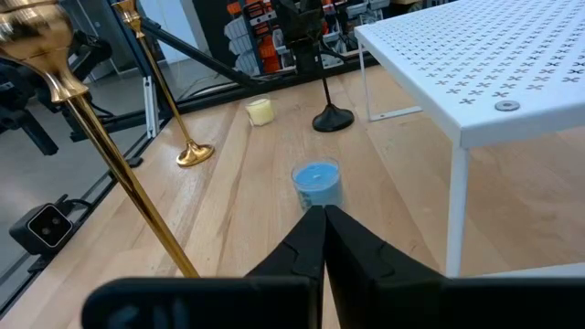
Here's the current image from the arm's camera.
Operator: What's the distance from my viewpoint to point 349,168?
Options: 255.2 centimetres | 134.1 centimetres | 37.0 centimetres | 70.5 centimetres
Robot: 37.0 centimetres
Operator: Are the camera and point 175,295 separated by more than 8 centimetres?
Options: No | Yes
Robot: No
Operator: Which has the larger depth value, point 67,252 or point 266,67?
Options: point 266,67 | point 67,252
Robot: point 266,67
